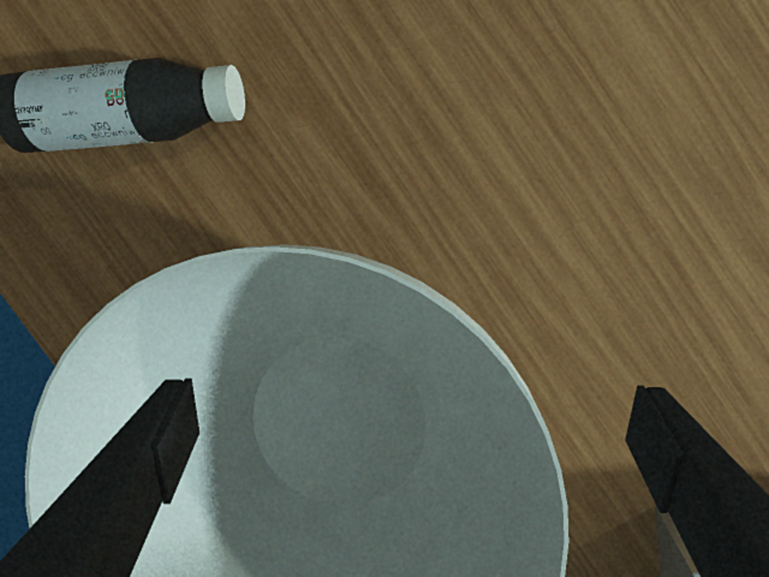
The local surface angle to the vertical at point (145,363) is 27°.
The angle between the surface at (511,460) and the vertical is 29°.
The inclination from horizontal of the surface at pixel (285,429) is 0°.
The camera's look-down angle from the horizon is 78°.
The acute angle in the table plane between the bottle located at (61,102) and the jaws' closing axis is 5°.
